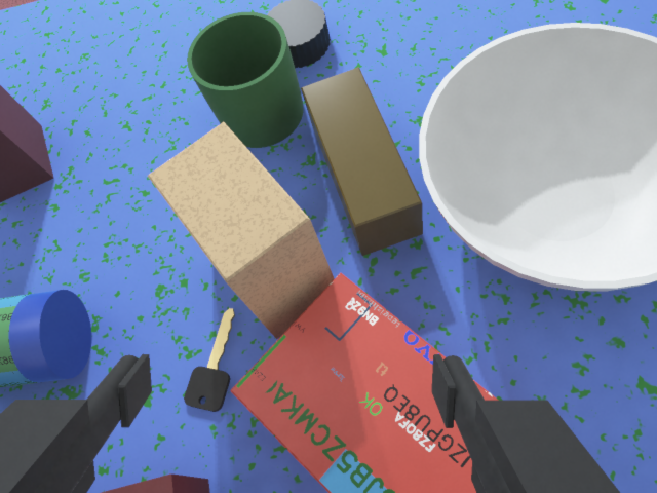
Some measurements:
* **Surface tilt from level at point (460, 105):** 65 degrees
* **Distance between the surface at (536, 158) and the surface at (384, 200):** 9.2 centimetres
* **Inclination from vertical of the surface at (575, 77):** 33 degrees
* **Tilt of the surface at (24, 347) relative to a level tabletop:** 31 degrees
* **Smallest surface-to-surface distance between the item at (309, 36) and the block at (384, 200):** 4.6 centimetres
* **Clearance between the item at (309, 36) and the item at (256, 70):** 1.1 centimetres
